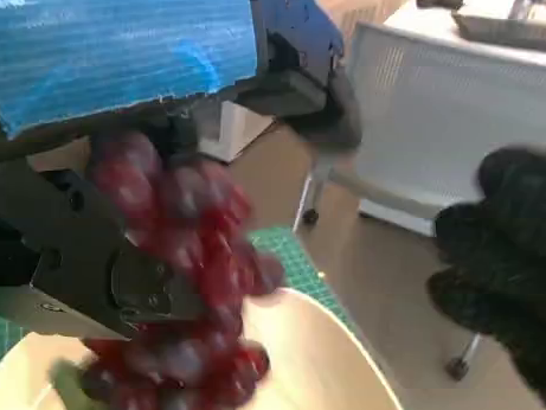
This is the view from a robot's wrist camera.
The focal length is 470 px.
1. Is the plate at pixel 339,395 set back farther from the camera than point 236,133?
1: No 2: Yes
1
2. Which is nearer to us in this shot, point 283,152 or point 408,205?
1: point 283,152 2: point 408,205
2
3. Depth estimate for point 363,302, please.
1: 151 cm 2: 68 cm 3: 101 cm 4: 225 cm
1
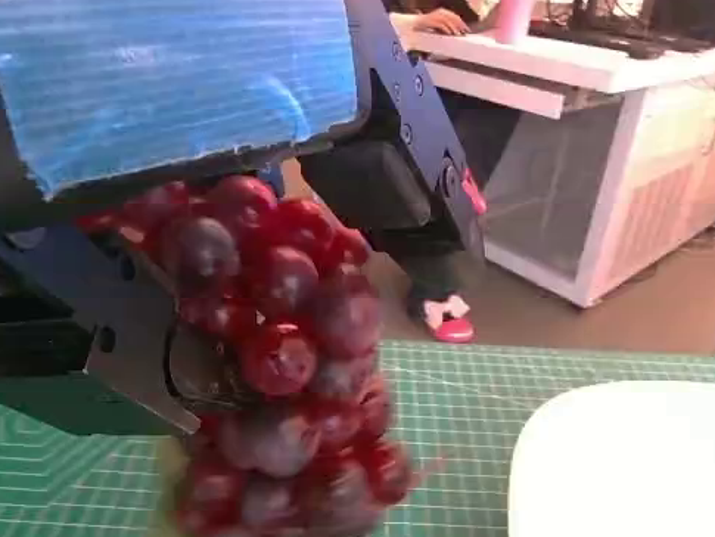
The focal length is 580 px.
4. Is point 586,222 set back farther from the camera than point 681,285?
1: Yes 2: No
2
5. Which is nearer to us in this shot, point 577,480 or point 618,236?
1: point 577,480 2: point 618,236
1
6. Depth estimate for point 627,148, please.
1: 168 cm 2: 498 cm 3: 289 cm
1
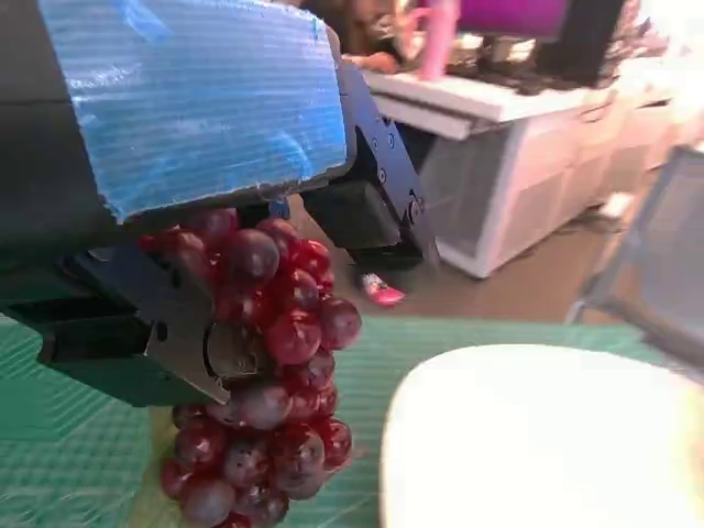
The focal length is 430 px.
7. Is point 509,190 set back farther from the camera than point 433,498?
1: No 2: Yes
2
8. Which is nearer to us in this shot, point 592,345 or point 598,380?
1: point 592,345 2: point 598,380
2
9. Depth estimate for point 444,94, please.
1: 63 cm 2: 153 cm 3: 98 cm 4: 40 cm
2
